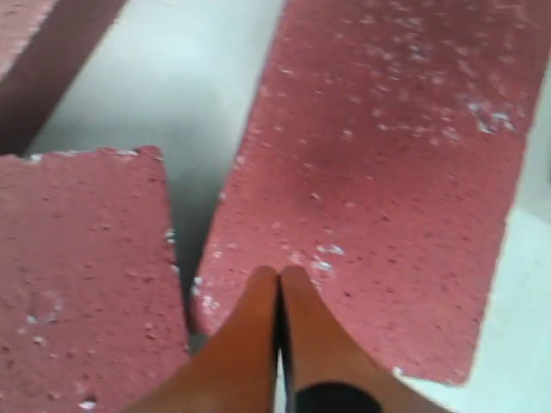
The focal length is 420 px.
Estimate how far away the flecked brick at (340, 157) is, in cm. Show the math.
Actual span ≈ 10.8 cm
Edge pixels: (247, 134), (511, 199)
Span in pixels = √((511 - 247)² + (199 - 134)²) = 272 px
Distance from the camera = focal length · actual span / span in pixels = 420 · 10.8 / 272 = 16.7 cm
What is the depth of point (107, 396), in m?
0.158
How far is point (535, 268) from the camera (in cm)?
22.8
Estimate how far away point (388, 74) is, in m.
0.172
